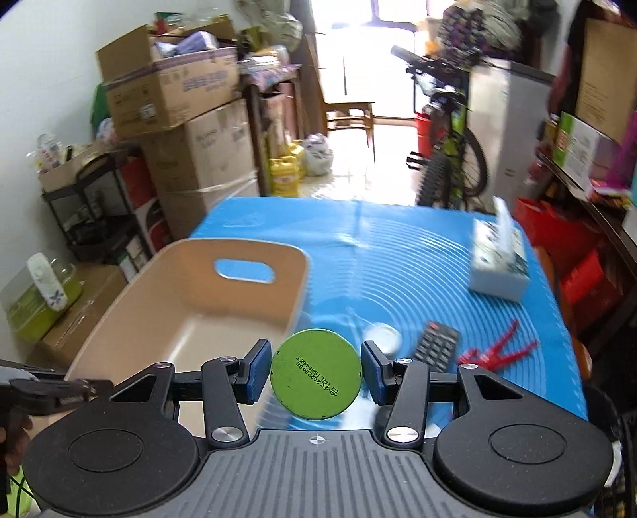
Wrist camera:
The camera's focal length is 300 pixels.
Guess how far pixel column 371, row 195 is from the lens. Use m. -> About 1.61 metres
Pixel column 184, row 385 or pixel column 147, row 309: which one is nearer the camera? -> Pixel column 184, row 385
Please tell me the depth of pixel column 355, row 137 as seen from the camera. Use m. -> About 2.40 metres
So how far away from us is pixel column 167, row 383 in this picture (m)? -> About 0.08 metres
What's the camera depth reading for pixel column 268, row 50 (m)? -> About 1.28 metres
